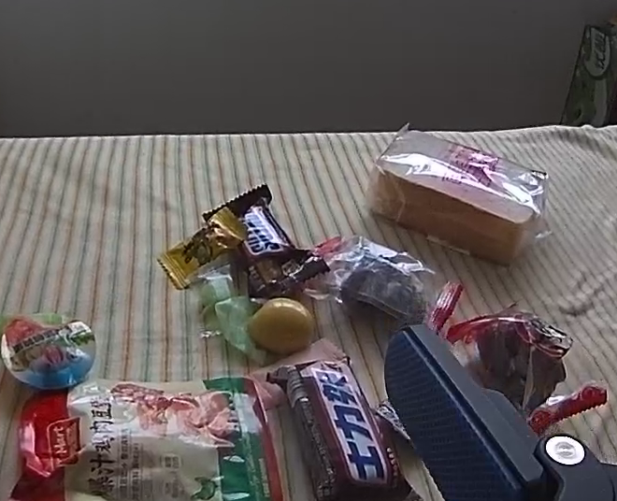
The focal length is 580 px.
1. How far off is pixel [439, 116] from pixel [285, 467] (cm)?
Roughly 79.3 cm in a straight line.
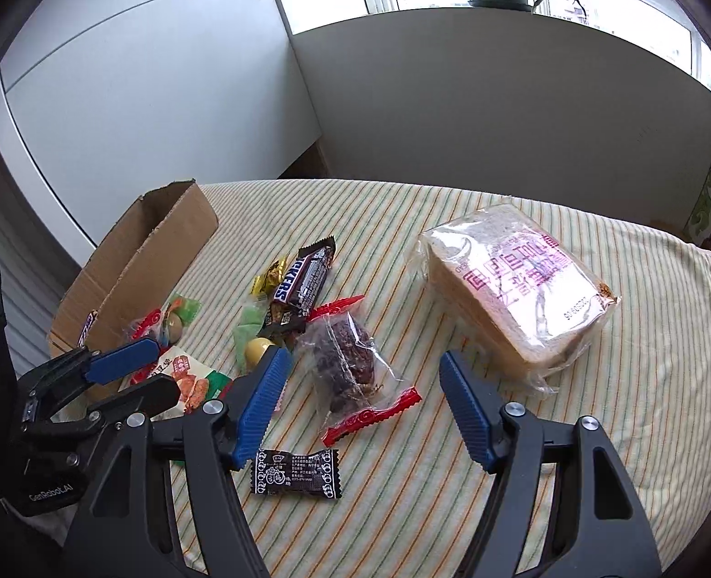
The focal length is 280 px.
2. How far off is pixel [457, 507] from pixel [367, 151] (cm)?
Roughly 73.0 cm in a straight line.
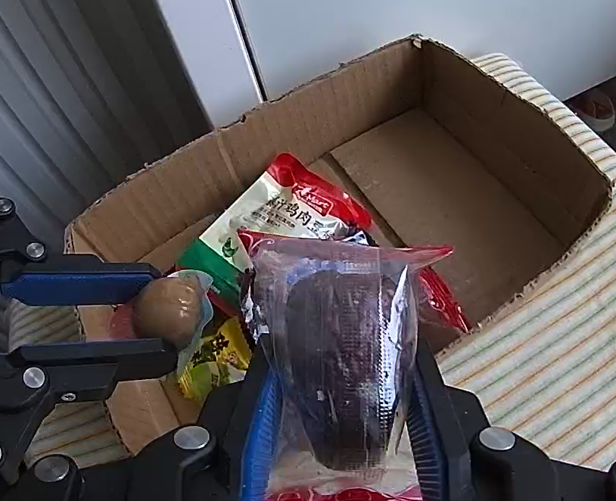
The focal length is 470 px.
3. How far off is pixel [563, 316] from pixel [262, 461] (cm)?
Roughly 18.7 cm in a straight line.
